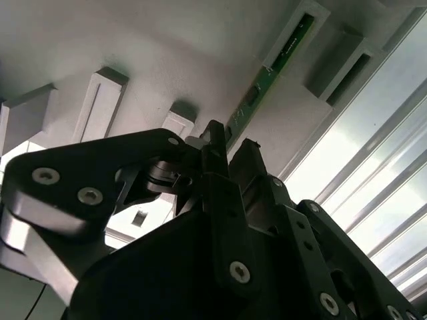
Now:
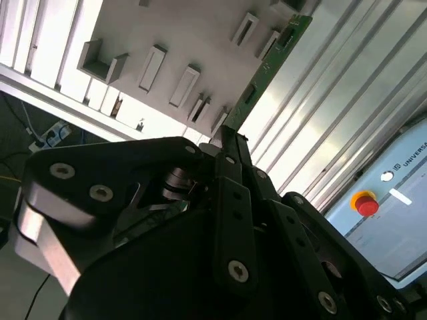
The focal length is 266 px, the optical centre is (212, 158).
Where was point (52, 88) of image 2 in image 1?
out of view
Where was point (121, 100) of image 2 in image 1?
hidden
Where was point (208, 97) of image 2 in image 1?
hidden
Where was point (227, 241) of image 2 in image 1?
on the gripper
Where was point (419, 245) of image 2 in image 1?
out of view
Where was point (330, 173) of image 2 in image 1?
[412, 266]
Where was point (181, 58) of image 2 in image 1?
[157, 91]
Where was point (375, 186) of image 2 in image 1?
out of view
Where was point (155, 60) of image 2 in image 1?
[105, 98]
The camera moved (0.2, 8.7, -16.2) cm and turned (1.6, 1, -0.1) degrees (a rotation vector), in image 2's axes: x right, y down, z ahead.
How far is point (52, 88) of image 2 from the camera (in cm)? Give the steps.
Same point in image 1: out of view, so can't triangulate
Depth ≈ 35.3 cm
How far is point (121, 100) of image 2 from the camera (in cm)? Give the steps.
Same point in image 1: hidden, so can't triangulate
Depth ≈ 36.3 cm
